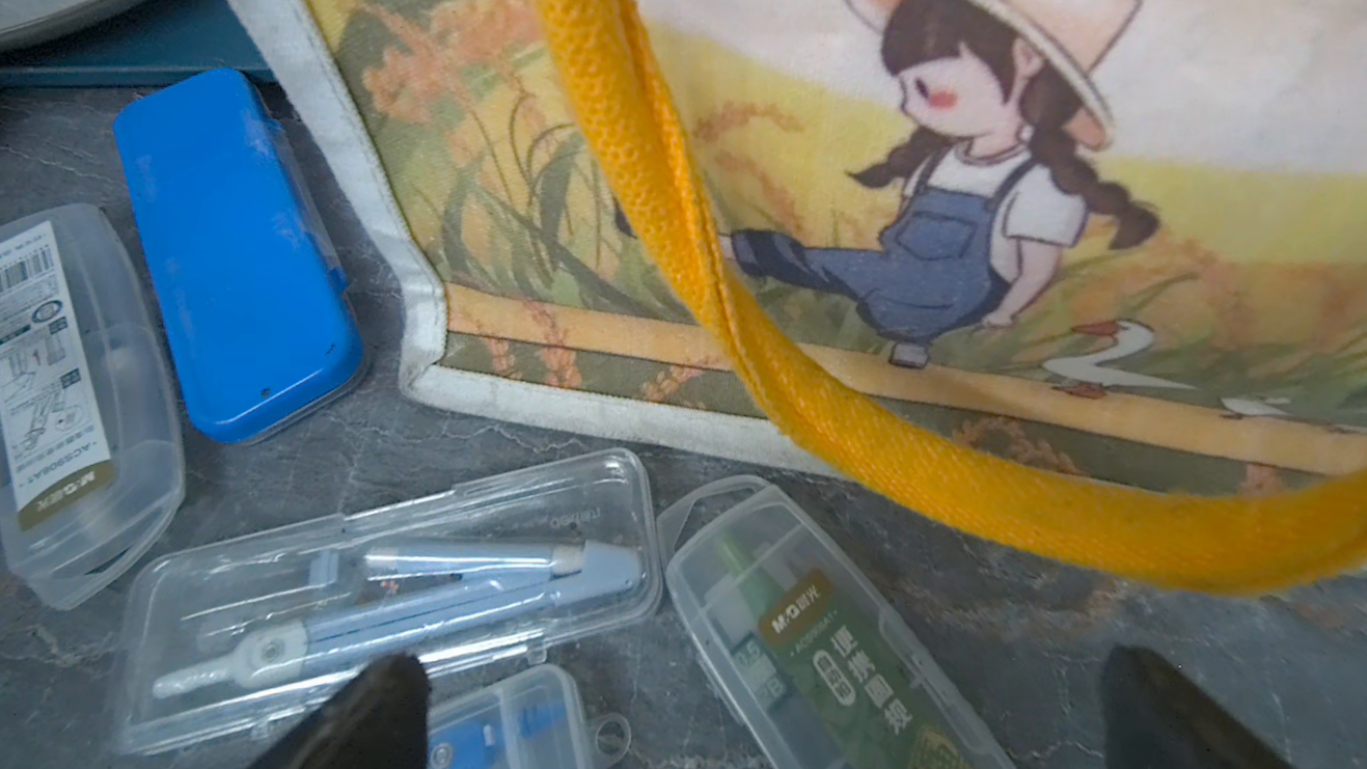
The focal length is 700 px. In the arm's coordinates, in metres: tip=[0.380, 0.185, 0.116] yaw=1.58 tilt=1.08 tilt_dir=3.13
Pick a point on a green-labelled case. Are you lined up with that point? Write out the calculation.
Green-labelled case: pixel (859, 705)
Where the gripper would land if lowered vertically: (756, 744)
Gap right in the image ≈ 0.025 m
Gap up in the image ≈ 0.008 m
Image right, in the arm's axes = (cos(yaw), sin(yaw)) = (cos(1.58), sin(1.58)) = (-0.009, 1.000)
Image up, in the arm's axes = (-sin(yaw), cos(yaw)) = (-1.000, -0.009)
Move = gap right × image right + gap up × image up = 0.025 × (-0.009, 1.000) + 0.008 × (-1.000, -0.009) = (-0.008, 0.025) m
Goal = tip + move = (0.380, 0.185) + (-0.008, 0.025) = (0.372, 0.210) m
Length of the move = √((-0.008)² + 0.025²) = 0.026 m
Lined up (within 0.02 m)? 0.026 ≥ 0.02, so no
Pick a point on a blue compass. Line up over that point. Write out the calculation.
Blue compass: pixel (457, 592)
Where the gripper would land if lowered vertically: (756, 744)
Gap right in the image ≈ -0.083 m
Gap up in the image ≈ 0.033 m
Image right, in the arm's axes = (cos(yaw), sin(yaw)) = (cos(1.58), sin(1.58)) = (-0.009, 1.000)
Image up, in the arm's axes = (-sin(yaw), cos(yaw)) = (-1.000, -0.009)
Move = gap right × image right + gap up × image up = -0.083 × (-0.009, 1.000) + 0.033 × (-1.000, -0.009) = (-0.032, -0.083) m
Goal = tip + move = (0.380, 0.185) + (-0.032, -0.083) = (0.348, 0.102) m
Length of the move = √((-0.032)² + (-0.083)²) = 0.089 m
Lined up already (within 0.02 m)? 0.089 ≥ 0.02, so no
